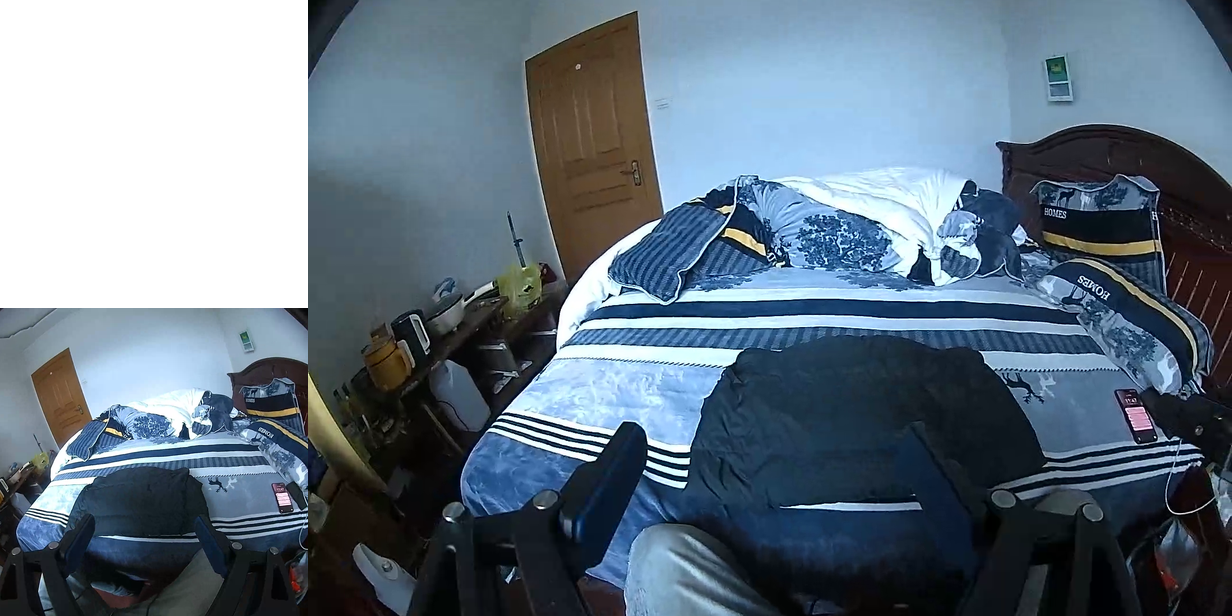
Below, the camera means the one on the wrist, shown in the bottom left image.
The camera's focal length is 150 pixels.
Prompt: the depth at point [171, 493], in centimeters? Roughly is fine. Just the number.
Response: 47

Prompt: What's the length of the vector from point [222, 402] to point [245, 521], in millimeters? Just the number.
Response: 1015

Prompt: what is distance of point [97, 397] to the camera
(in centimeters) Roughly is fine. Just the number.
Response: 205

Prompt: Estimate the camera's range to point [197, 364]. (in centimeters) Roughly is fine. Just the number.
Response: 170

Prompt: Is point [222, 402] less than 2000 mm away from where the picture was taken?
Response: yes

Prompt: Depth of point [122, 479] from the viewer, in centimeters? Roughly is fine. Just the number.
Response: 56

